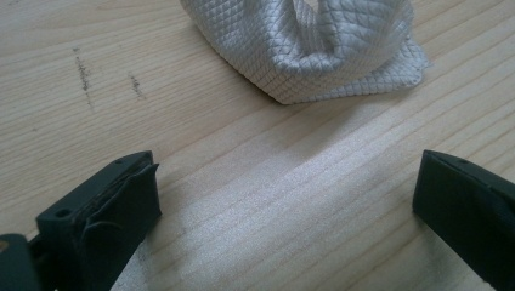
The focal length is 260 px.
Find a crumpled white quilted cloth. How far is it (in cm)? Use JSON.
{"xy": [316, 50], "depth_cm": 8.3}
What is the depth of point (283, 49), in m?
0.086
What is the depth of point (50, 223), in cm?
5.3
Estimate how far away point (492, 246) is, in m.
0.061
